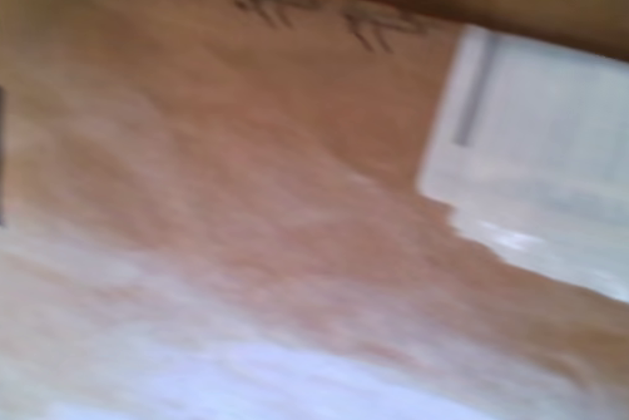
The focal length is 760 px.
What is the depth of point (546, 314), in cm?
15.7
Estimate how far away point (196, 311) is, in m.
0.19
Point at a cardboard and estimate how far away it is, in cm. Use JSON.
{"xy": [228, 251], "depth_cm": 17.4}
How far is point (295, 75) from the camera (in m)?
0.16
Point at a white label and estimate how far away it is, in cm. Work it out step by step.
Position in the image: (565, 151)
Edges: (532, 269), (602, 58)
Size in the image = √((602 - 532)² + (269 - 58)²) = 222 px
True size ≈ 4.3 cm
Distance from the camera = focal length · true size / size in the image = 760 · 4.3 / 222 = 14.7 cm
